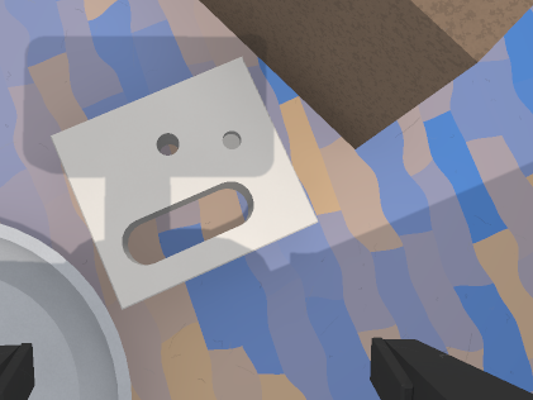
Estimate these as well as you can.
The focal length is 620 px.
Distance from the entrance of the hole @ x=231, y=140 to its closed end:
0.5cm
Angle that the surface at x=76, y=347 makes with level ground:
29 degrees
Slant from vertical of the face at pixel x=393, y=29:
0 degrees
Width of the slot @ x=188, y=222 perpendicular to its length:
1.7cm
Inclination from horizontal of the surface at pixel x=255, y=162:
0 degrees
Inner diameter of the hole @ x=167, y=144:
0.8cm
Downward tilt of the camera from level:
81 degrees
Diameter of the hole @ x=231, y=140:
0.7cm
